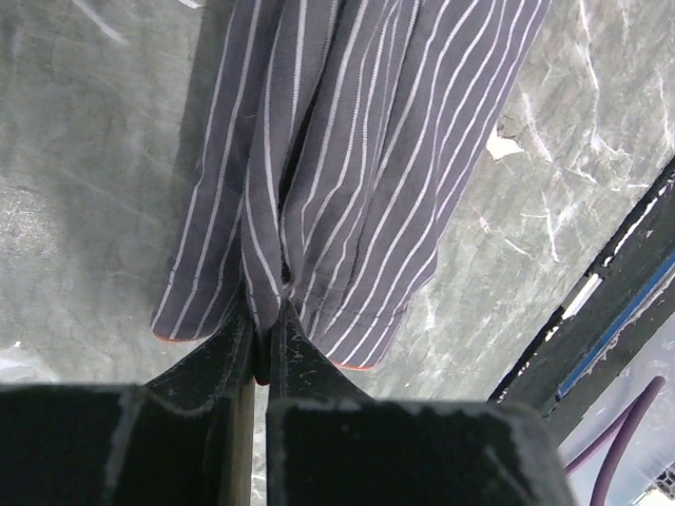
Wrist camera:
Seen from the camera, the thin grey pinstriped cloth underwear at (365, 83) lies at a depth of 13.2 centimeters.
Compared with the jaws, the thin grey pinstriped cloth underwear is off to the right.
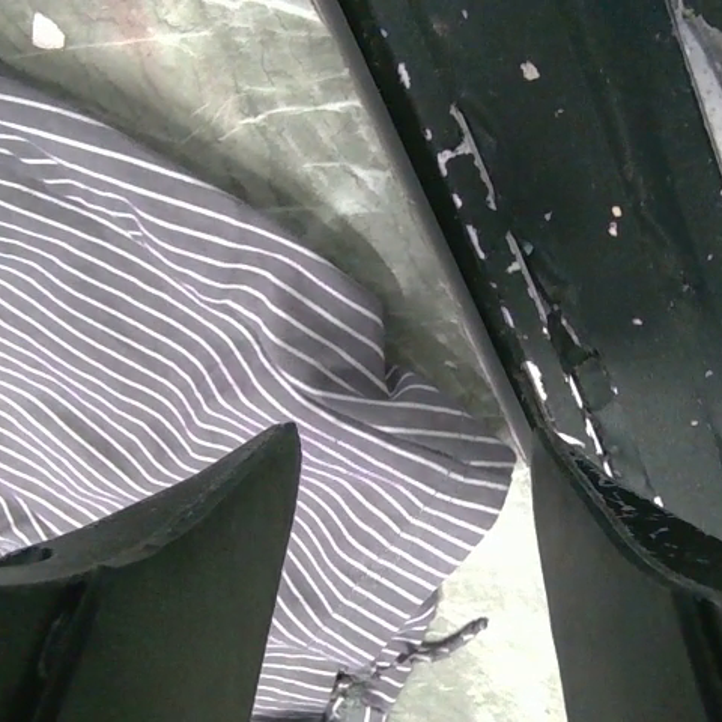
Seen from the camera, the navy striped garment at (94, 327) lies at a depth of 20.3 centimeters.
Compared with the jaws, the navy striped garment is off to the left.
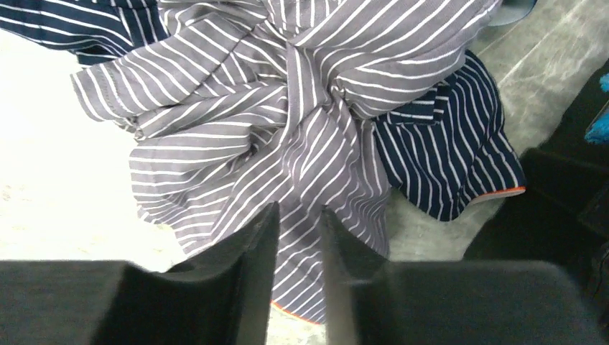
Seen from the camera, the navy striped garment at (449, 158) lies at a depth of 17.7 centimeters.
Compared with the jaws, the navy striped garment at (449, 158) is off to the right.
